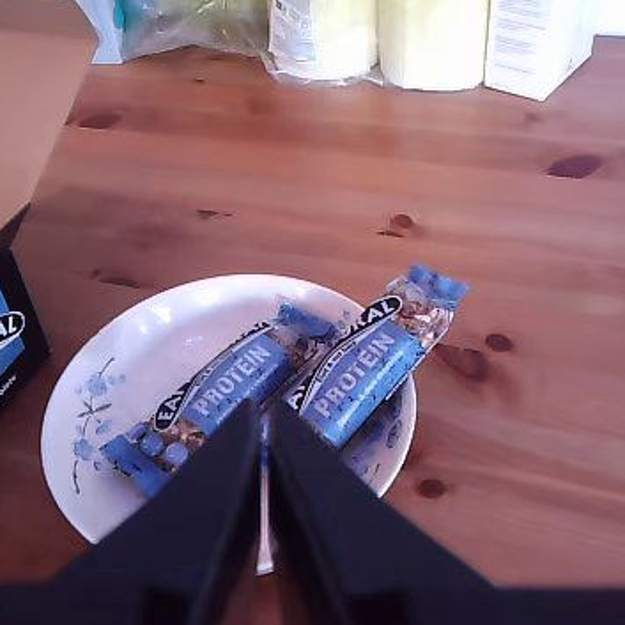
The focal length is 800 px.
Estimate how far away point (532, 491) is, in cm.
39.3
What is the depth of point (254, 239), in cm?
57.3
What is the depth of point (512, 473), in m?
0.402
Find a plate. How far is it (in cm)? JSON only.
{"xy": [154, 347], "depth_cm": 47.4}
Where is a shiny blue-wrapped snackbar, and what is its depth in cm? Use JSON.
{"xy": [268, 356], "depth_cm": 43.5}
